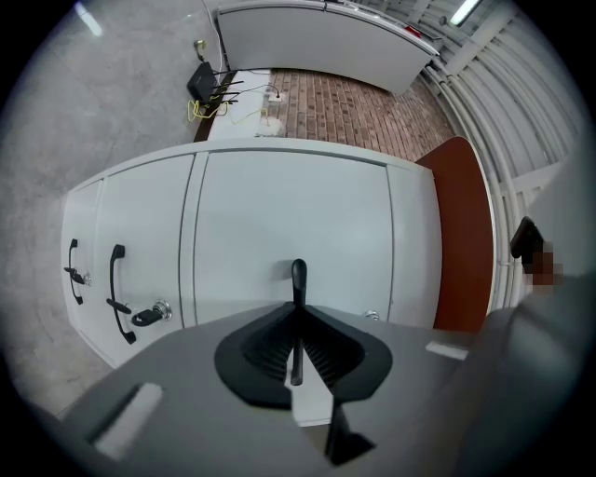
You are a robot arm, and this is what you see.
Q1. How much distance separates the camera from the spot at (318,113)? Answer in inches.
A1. 29.1in.

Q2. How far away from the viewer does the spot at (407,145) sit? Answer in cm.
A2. 79.1cm.

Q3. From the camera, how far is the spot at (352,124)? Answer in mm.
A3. 756mm.

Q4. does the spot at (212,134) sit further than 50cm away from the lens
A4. Yes.

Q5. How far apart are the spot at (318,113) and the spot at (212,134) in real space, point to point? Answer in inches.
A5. 26.2in.

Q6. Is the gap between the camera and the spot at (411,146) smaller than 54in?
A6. Yes.

